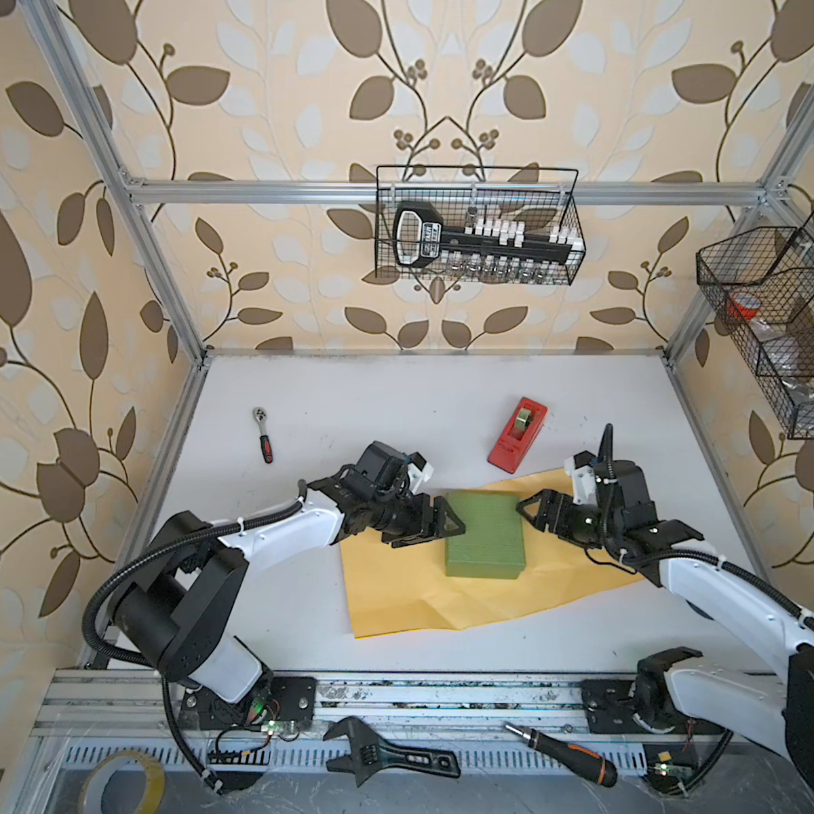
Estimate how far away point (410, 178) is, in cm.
93.0
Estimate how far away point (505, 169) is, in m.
0.918
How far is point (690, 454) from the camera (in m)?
1.046
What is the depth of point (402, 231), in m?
0.867
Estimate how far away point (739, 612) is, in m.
0.504
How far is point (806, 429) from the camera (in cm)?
67.9
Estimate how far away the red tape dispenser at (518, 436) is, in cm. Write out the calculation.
Opposite edges: (500, 471), (535, 400)
Physical span: about 16.7 cm
Span in the image = sqrt((535 - 500)^2 + (471 - 400)^2) = 79 px
Focal length: about 500 px
Distance from the camera = focal length * physical span / span in the image = 500 * 16.7 / 79 = 105.7 cm
